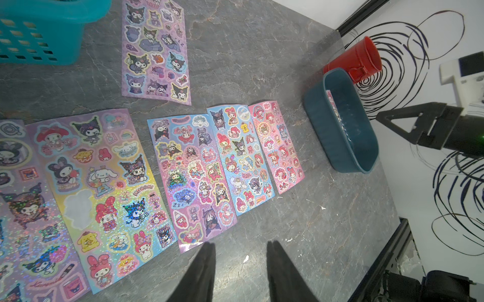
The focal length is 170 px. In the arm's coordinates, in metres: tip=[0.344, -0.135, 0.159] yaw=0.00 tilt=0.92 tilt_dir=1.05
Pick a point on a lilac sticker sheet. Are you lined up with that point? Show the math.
Lilac sticker sheet: pixel (155, 77)
Spot straight below the gripper: (176, 225)
Error right in the image ~ -0.050 m
Error up in the image ~ 0.187 m
Image right, in the arm's axes = (cos(yaw), sin(yaw)) = (cos(0.00), sin(0.00)) = (1.000, 0.000)
Image up, in the arm's axes = (-sin(yaw), cos(yaw)) = (0.000, 1.000)
Move = error right * image right + error up * image up = -0.050 * (1.000, 0.000) + 0.187 * (0.000, 1.000) = (-0.050, 0.187) m
New position = tip + move = (0.344, -0.135) + (-0.050, 0.187) = (0.294, 0.052) m
Distance to move = sqrt((-0.050)**2 + 0.187**2) = 0.194 m
Lined up (within 0.02 m)? 0.194 >= 0.02, so no
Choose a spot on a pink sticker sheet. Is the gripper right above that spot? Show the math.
Pink sticker sheet: pixel (271, 128)
Spot straight below the gripper: (176, 225)
Error right in the image ~ 0.162 m
Error up in the image ~ 0.161 m
Image right, in the arm's axes = (cos(yaw), sin(yaw)) = (cos(0.00), sin(0.00)) = (1.000, 0.000)
Image up, in the arm's axes = (-sin(yaw), cos(yaw)) = (0.000, 1.000)
Move = error right * image right + error up * image up = 0.162 * (1.000, 0.000) + 0.161 * (0.000, 1.000) = (0.162, 0.161) m
New position = tip + move = (0.344, -0.135) + (0.162, 0.161) = (0.506, 0.026) m
Distance to move = sqrt(0.162**2 + 0.161**2) = 0.228 m
Lined up (within 0.02 m)? 0.228 >= 0.02, so no
